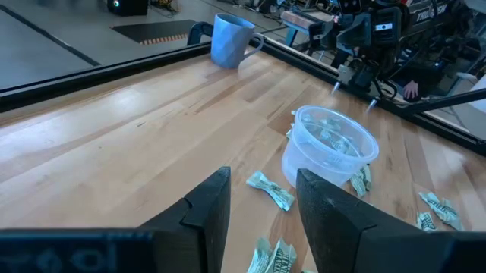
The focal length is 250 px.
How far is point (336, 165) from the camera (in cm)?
29.3
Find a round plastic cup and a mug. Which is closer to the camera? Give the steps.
Round plastic cup: pixel (332, 133), depth ≈ 34.6 cm
Mug: pixel (233, 33), depth ≈ 51.6 cm
Depths: 34.6 < 51.6
Answer: round plastic cup
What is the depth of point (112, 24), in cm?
301.5
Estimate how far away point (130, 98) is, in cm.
37.1
